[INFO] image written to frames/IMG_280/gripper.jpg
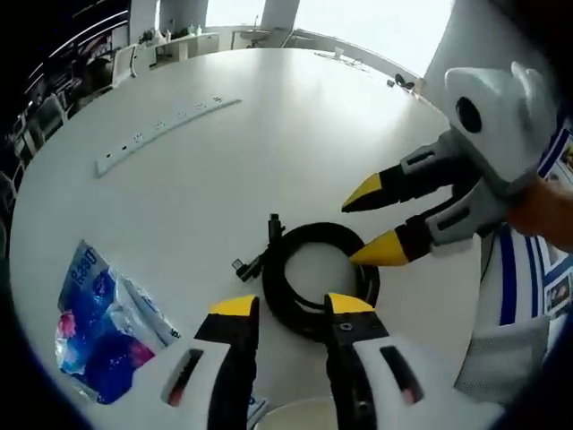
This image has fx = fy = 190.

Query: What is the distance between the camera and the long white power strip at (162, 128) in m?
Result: 0.231
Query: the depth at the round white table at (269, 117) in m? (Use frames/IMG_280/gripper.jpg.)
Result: 0.288
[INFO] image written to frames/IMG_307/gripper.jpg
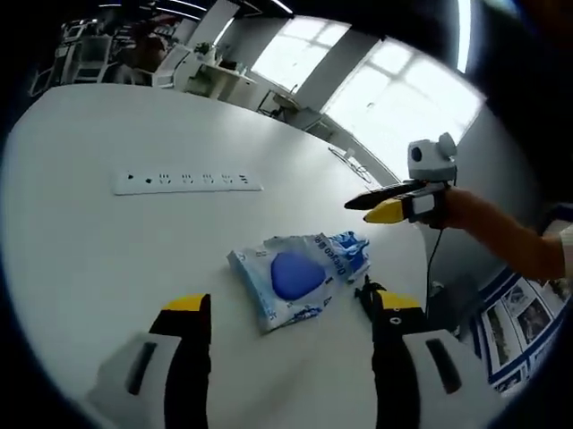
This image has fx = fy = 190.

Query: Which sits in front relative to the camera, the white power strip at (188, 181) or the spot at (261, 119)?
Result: white power strip at (188, 181)
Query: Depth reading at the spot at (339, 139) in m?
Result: 2.422
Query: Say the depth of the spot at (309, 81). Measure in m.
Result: 2.546
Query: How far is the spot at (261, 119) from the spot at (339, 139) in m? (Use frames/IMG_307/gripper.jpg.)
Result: 1.860
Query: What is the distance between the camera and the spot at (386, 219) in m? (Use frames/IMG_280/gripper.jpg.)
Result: 0.215
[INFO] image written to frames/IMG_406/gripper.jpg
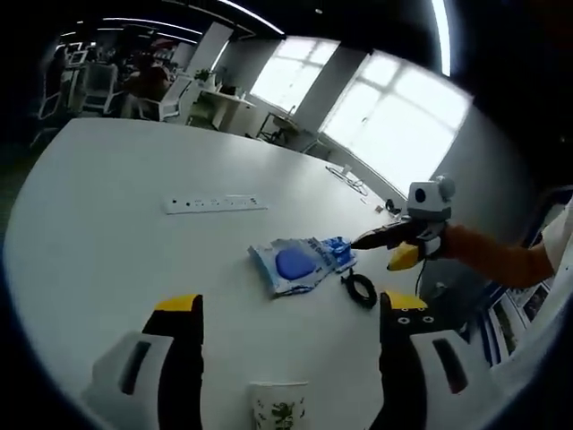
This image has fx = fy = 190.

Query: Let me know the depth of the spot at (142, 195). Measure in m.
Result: 0.315
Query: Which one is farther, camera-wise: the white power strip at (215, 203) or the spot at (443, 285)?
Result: spot at (443, 285)
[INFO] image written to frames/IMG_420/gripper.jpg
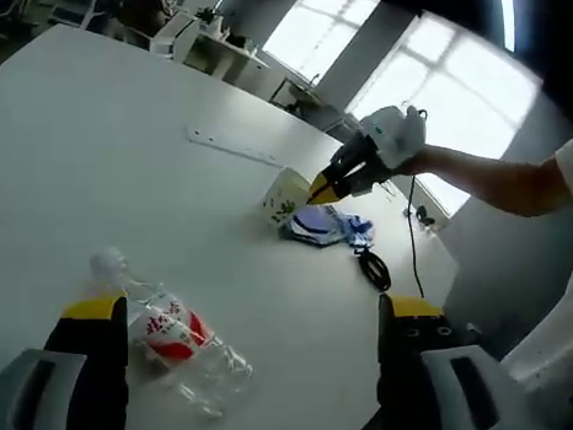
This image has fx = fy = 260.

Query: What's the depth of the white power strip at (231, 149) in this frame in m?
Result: 0.565
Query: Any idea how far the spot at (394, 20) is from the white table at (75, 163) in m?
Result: 3.638
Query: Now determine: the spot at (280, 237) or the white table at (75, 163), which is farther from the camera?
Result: spot at (280, 237)
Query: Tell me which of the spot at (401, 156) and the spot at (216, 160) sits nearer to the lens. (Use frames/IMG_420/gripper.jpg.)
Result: spot at (401, 156)
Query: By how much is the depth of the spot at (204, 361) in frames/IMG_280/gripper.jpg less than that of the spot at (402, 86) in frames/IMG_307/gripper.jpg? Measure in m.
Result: 1.712
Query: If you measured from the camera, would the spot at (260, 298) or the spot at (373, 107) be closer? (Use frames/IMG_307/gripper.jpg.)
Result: spot at (260, 298)
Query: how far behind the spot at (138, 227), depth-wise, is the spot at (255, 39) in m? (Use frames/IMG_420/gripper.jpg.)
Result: 3.976
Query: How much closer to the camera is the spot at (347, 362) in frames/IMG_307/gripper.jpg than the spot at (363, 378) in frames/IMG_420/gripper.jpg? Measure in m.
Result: 0.109
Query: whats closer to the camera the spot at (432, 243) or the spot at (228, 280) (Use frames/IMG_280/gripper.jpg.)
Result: spot at (432, 243)
